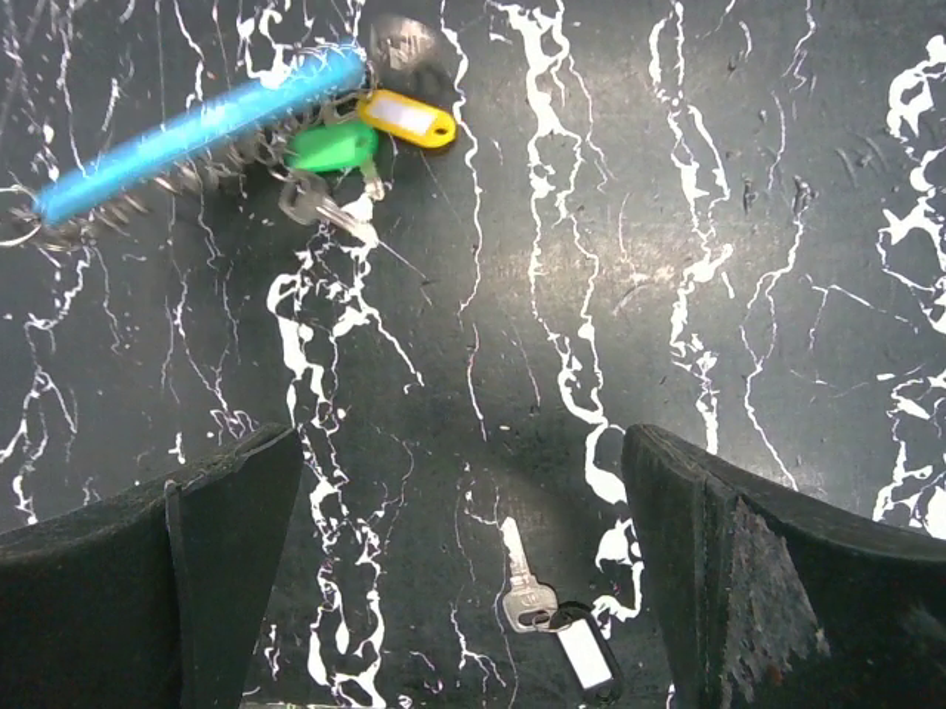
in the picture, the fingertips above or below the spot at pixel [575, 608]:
Above.
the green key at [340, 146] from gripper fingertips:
176 mm.
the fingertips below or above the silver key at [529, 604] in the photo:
Above.
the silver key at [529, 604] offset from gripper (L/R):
34 mm to the right.
